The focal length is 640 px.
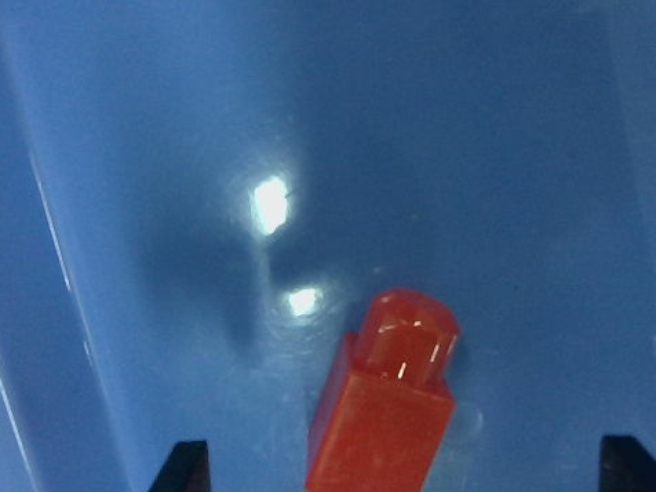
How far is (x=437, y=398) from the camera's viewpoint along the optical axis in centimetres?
17.2

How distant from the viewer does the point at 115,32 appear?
17.7cm

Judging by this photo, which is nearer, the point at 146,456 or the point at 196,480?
the point at 196,480

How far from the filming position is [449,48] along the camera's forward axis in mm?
179

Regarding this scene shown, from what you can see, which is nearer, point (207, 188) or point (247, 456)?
point (207, 188)

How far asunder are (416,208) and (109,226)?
91mm

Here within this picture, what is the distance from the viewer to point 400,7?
6.93 inches

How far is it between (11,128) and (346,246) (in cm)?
10.0

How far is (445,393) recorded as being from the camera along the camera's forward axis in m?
0.174

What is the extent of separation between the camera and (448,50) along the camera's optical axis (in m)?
0.179

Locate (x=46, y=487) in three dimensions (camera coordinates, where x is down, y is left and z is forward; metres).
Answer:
(0.068, 0.079, 0.185)

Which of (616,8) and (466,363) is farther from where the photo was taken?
(466,363)

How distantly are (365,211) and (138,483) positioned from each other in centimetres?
11.4

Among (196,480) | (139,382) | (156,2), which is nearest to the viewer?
(196,480)

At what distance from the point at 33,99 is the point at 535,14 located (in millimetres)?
143

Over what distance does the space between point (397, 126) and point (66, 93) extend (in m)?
0.094

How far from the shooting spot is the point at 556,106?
18.3cm

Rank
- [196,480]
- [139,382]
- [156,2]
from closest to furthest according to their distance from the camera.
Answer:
[196,480] → [156,2] → [139,382]

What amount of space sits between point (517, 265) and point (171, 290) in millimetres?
105

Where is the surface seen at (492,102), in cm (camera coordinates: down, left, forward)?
(-4.2, -4.8, 18.3)

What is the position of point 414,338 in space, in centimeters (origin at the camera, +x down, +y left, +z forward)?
(2.5, -2.4, 17.5)

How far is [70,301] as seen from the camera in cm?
19.4

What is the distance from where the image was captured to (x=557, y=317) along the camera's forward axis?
0.198 meters
